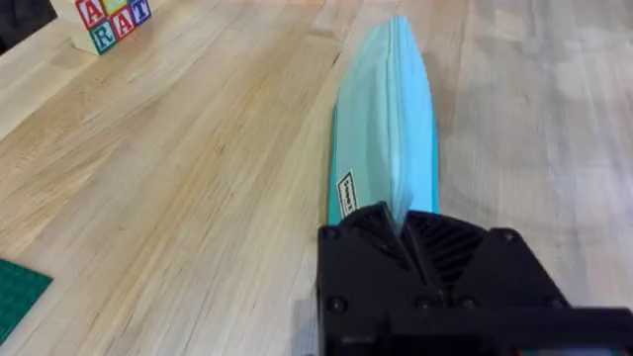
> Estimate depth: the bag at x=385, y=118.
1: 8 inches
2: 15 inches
1: 8 inches
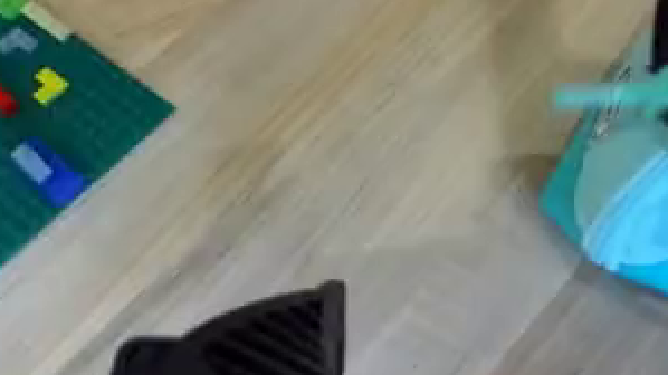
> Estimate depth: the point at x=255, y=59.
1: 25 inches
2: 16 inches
2: 16 inches
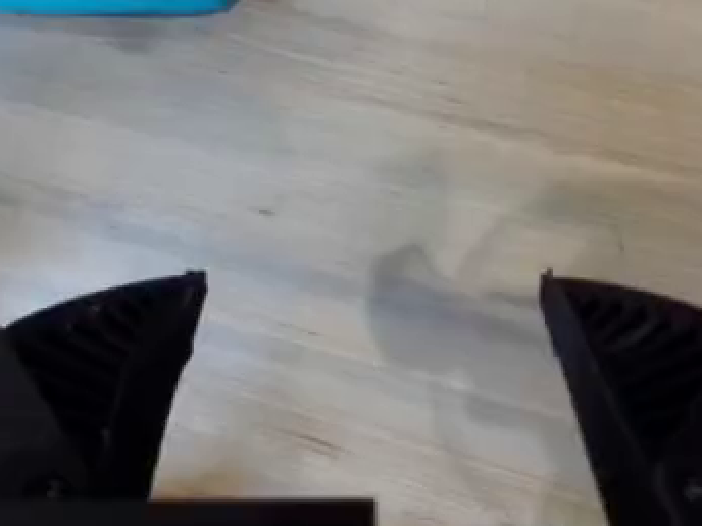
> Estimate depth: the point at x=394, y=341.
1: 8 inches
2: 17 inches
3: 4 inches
2: 17 inches
